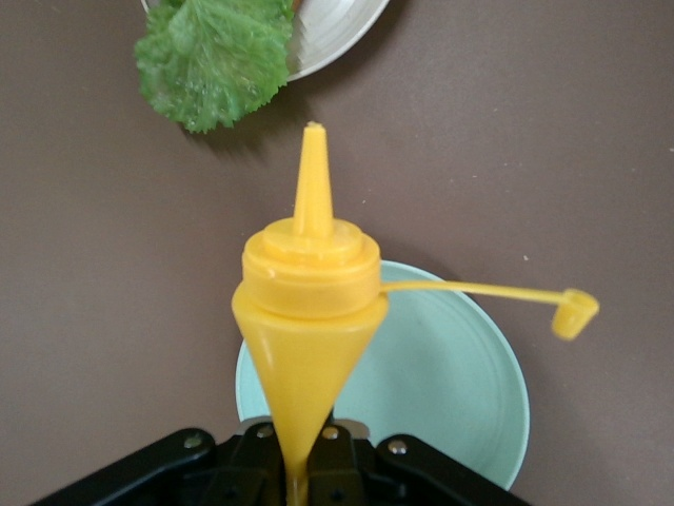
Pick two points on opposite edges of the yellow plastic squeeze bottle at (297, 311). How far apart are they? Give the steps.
Real size ≈ 3.8 cm
Edge pixels: (239, 286), (369, 342)
Apparent size = √((369 - 239)² + (342 - 286)²) = 142 px
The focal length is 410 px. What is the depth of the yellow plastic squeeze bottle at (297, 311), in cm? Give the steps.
Depth = focal length · real size / apparent size = 410 · 3.8 / 142 = 11.0 cm
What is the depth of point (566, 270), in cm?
25.7
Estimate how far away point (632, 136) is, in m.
0.241
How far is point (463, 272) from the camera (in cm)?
27.3
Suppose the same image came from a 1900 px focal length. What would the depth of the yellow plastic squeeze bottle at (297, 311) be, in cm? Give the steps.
Depth = focal length · real size / apparent size = 1900 · 3.8 / 142 = 50.8 cm
